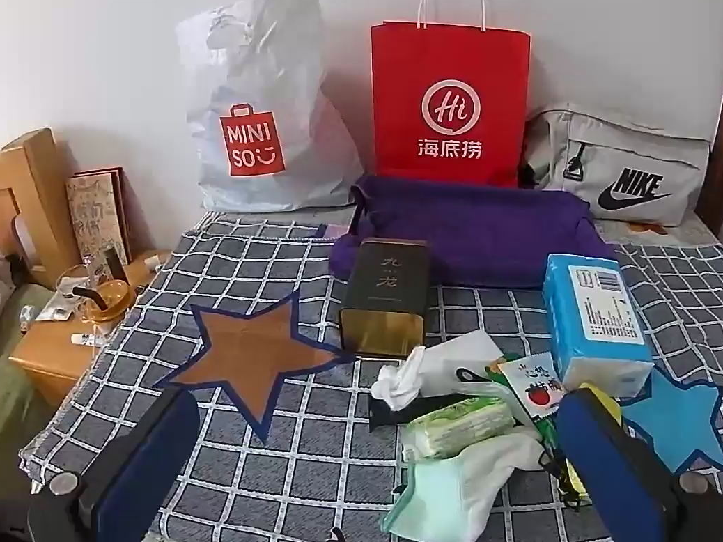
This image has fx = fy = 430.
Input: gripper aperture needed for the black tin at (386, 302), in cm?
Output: Approx. 7.8 cm.
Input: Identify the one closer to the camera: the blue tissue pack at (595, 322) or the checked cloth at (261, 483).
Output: The checked cloth.
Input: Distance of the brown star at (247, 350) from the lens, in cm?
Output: Approx. 41.8 cm.
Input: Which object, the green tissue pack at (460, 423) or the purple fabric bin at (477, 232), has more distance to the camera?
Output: The purple fabric bin.
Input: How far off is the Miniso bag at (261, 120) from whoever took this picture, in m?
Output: Approx. 0.529 m.
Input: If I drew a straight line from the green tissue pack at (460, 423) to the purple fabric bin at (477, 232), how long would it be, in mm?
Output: Approx. 359 mm.
